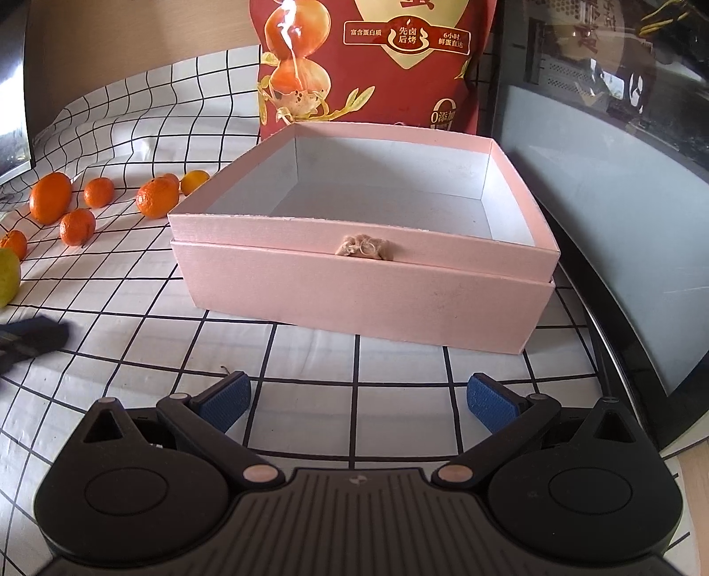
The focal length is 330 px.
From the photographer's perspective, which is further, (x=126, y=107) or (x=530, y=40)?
(x=126, y=107)

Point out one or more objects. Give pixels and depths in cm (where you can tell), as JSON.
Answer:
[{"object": "open pink box", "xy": [368, 284], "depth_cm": 15.4}, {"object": "green pear", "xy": [7, 277]}, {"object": "tall red snack bag", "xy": [377, 62], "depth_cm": 24.8}, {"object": "checked cloth", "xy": [133, 133], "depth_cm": 33.4}]

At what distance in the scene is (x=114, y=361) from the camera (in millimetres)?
157

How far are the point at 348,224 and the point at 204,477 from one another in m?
0.111

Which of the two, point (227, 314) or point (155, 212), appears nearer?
point (227, 314)

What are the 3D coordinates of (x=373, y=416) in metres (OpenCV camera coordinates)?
(0.007, 0.053, 0.142)

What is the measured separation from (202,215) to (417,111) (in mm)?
225

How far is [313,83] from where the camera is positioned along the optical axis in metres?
0.273

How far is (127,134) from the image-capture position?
335 mm

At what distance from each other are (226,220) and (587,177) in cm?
21.5

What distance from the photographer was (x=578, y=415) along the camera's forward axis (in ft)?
0.238

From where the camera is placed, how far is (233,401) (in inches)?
4.32

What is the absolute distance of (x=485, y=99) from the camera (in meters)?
0.283

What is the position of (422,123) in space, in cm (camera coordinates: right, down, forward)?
(6.1, -16.6, 27.9)

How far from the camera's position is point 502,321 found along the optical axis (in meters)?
0.150

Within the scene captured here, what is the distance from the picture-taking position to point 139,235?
10.37 inches

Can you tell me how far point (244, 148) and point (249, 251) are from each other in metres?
0.288

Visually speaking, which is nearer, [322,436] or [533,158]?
[322,436]
